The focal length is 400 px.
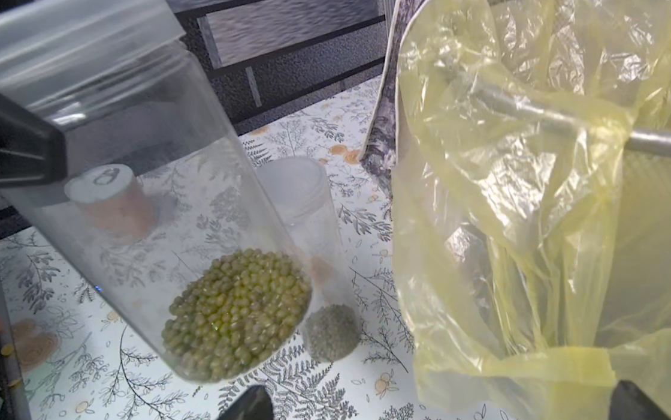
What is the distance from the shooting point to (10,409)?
43.3 cm

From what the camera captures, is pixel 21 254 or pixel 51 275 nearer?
pixel 51 275

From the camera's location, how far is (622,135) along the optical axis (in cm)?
12.0

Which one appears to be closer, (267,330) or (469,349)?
(469,349)

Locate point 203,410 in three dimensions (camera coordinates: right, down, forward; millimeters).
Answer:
(-103, 156, 390)

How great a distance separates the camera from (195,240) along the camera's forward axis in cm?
15.3

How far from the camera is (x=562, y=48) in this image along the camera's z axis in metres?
0.27

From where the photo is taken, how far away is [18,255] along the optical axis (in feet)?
1.97

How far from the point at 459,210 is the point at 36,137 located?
5.02 inches

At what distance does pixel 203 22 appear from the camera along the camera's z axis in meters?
0.69

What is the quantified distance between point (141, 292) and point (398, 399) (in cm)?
26.0

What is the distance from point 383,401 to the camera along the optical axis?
354 millimetres

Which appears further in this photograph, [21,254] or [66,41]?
[21,254]

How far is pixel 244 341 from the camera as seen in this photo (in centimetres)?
17.2

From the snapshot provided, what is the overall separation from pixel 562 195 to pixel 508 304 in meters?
0.04

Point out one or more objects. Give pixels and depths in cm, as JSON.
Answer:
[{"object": "lidded slim jar", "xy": [135, 161], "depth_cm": 13.5}]

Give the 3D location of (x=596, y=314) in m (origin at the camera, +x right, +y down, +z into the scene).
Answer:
(0.096, 0.037, 0.133)
